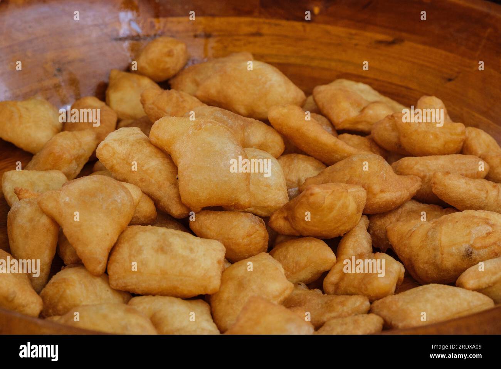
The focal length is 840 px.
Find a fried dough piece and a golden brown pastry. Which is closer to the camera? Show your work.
Fried dough piece: at (429, 305), depth ~ 49.0 cm
Golden brown pastry: at (370, 180), depth ~ 56.7 cm
Compare the depths: 49.0 < 56.7
Closer: fried dough piece
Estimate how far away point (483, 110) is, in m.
0.689
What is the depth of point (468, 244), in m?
0.532
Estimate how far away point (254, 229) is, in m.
0.544
